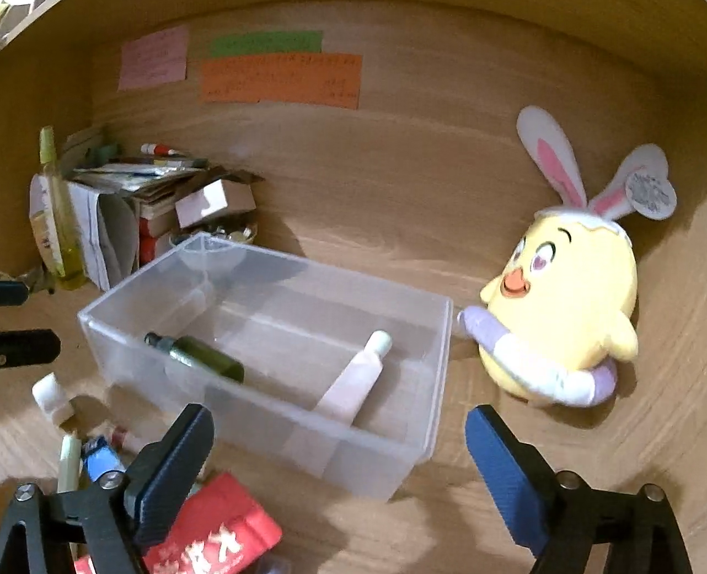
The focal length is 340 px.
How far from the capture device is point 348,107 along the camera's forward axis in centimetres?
33.6

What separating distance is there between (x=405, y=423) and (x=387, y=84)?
1.073 feet

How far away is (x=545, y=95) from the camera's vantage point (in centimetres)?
26.7

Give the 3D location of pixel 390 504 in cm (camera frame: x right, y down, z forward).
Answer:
(2.6, 14.2, 19.1)

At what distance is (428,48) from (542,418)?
0.379 meters

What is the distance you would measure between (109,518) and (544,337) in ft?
0.875

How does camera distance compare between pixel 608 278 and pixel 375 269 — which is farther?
pixel 375 269

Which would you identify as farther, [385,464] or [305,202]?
[305,202]

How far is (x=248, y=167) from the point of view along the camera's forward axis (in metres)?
0.398

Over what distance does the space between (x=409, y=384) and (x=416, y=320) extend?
57 millimetres

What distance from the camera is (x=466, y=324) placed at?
0.913 ft

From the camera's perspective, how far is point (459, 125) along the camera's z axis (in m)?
0.313

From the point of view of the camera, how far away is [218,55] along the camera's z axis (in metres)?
0.332

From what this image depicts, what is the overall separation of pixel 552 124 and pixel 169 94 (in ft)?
1.536

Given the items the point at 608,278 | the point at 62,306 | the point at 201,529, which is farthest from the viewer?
the point at 62,306

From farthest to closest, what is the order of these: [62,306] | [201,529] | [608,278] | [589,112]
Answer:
1. [62,306]
2. [589,112]
3. [608,278]
4. [201,529]

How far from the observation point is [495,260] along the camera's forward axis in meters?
0.369

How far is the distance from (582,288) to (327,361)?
22.5 centimetres

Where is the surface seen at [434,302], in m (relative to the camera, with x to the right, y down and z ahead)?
(0.069, 0.013, 0.286)

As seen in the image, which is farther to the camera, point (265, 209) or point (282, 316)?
point (265, 209)

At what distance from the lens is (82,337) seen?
0.897 feet

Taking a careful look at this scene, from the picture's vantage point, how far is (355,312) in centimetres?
31.2

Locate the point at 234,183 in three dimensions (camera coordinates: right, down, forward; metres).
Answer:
(-0.137, -0.123, 0.369)
